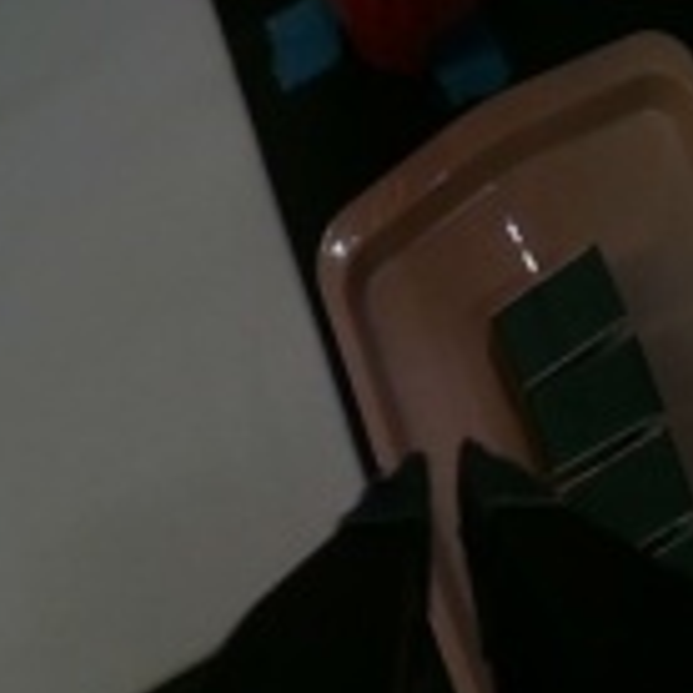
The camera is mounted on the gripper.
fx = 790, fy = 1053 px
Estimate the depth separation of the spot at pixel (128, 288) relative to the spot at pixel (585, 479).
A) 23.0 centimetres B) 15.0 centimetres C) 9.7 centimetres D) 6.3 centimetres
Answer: D
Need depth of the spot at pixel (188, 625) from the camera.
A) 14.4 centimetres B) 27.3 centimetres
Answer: B
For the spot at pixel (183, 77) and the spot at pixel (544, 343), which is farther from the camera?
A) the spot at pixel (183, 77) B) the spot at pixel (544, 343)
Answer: A
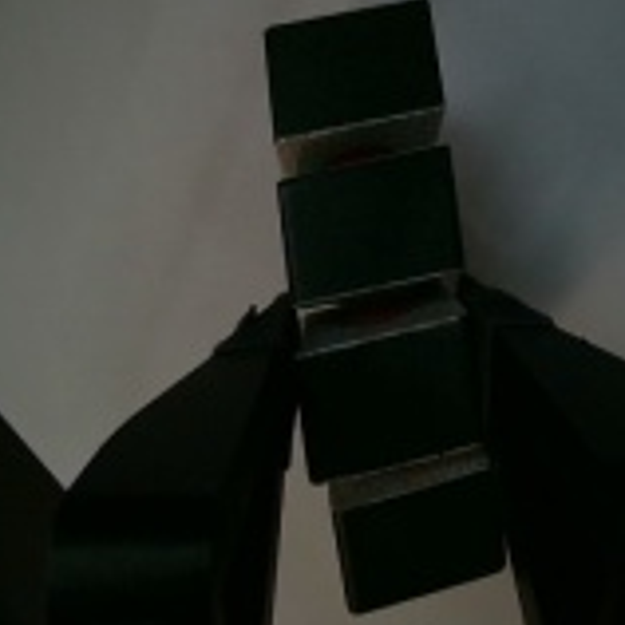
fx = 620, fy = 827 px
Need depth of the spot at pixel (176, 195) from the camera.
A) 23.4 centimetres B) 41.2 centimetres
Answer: A
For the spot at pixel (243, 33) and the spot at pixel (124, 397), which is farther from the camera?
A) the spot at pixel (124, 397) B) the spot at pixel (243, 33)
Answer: A
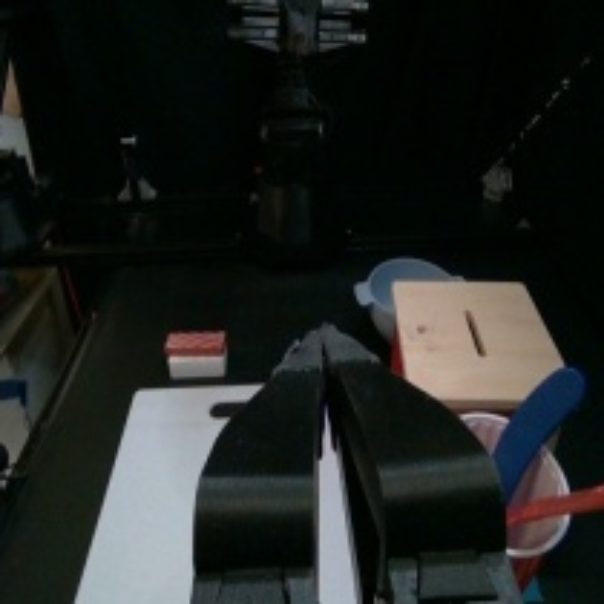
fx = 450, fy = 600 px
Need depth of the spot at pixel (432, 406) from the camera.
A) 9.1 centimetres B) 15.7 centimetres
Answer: A
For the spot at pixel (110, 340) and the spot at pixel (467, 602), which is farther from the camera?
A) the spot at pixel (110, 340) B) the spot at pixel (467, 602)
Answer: A
